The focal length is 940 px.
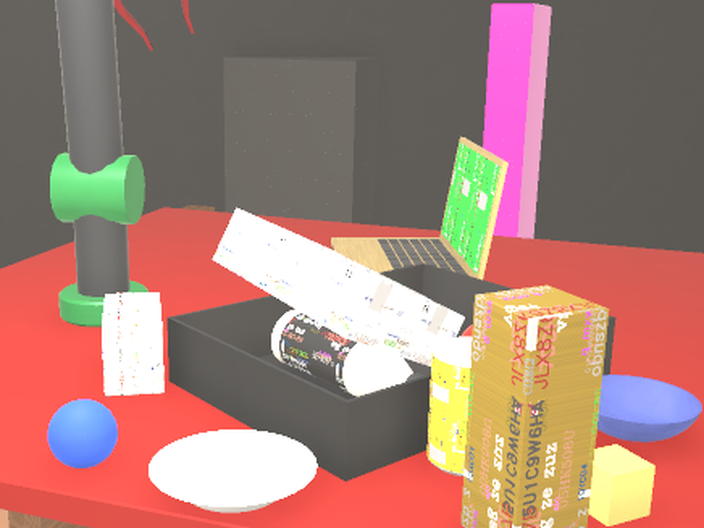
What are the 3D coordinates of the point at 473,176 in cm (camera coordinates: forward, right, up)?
(154.5, 19.8, 14.2)

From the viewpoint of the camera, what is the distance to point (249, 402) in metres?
0.93

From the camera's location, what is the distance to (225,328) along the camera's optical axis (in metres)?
1.07

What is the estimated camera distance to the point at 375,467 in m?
0.85

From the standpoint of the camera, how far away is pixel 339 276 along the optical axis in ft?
2.84

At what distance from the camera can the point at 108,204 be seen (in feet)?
3.89

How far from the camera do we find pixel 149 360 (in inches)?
39.23

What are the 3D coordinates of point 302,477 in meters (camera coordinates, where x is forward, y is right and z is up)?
(0.798, -0.042, -0.182)

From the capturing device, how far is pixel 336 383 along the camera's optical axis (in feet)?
3.28

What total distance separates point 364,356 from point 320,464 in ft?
0.50

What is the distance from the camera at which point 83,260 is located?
4.004 ft

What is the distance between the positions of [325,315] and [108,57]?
1.652ft

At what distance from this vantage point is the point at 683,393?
96.3 cm

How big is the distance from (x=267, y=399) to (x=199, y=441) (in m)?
0.08

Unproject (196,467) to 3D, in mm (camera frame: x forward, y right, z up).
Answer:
(831, -139, -181)
